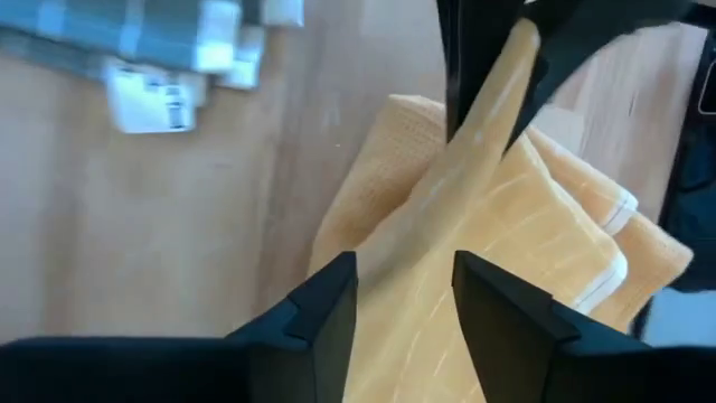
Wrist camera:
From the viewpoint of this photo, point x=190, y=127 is 19.3 cm away.
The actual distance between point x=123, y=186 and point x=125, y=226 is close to 2.2 cm.
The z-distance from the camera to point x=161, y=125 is 18.2 cm.
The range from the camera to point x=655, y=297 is 31.0 cm.
